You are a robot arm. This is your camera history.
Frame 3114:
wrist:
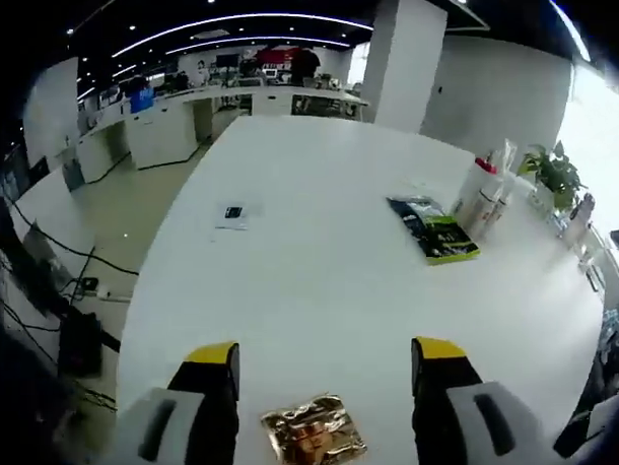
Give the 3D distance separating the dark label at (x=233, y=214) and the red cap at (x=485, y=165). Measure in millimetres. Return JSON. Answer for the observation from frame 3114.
{"value_mm": 394}
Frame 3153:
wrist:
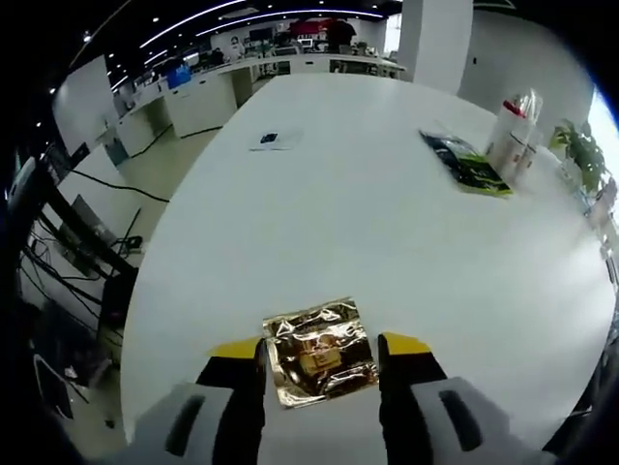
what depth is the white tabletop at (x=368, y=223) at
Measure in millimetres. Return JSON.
{"value_mm": 174}
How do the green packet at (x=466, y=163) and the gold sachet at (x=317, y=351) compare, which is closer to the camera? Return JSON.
{"value": "gold sachet"}
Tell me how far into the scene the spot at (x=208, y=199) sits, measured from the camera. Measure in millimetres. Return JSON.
{"value_mm": 198}
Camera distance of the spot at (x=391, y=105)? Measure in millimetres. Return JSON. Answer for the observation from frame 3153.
{"value_mm": 373}
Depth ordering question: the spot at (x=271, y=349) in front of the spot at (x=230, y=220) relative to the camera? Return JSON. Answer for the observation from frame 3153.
{"value": true}
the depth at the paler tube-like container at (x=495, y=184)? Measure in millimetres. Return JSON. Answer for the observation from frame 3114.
{"value_mm": 235}
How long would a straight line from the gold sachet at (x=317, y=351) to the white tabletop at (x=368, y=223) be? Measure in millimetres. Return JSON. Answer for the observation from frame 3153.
{"value_mm": 112}
